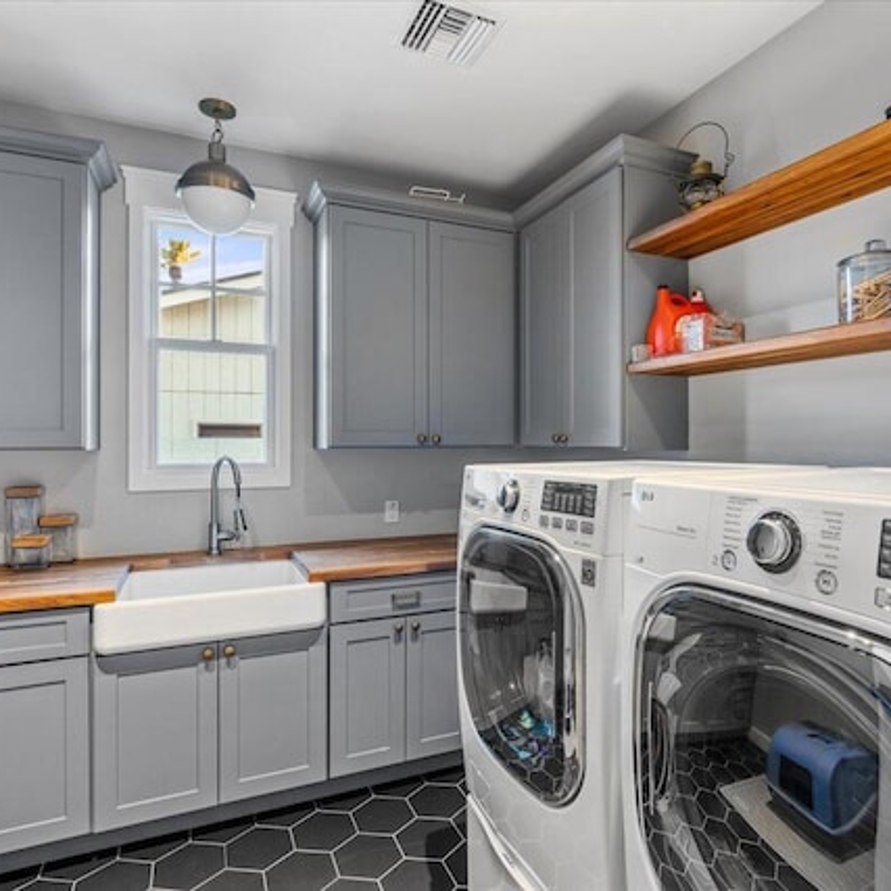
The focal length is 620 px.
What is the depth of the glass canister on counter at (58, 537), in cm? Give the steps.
Edges: (58, 512), (58, 563)
Actual size ~ 20.7 cm
Size in pixels = 563 - 512 = 51 px
Depth = focal length * actual size / size in pixels = 620 * 20.7 / 51 = 251.6 cm
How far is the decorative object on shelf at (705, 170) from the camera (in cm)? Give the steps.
Edges: (703, 120), (707, 204)
Actual size ~ 29.2 cm
Size in pixels = sqrt((707 - 703)**2 + (204 - 120)**2) = 84 px
Depth = focal length * actual size / size in pixels = 620 * 29.2 / 84 = 215.5 cm
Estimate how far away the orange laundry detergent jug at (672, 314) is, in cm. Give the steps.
Edges: (670, 286), (652, 356)
Actual size ~ 26.5 cm
Size in pixels = sqrt((670 - 652)**2 + (356 - 286)**2) = 72 px
Depth = focal length * actual size / size in pixels = 620 * 26.5 / 72 = 228.2 cm
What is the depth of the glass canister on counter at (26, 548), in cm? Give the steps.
Edges: (8, 550), (50, 550)
Actual size ~ 15.8 cm
Size in pixels = 50 - 8 = 42 px
Depth = focal length * actual size / size in pixels = 620 * 15.8 / 42 = 233.2 cm
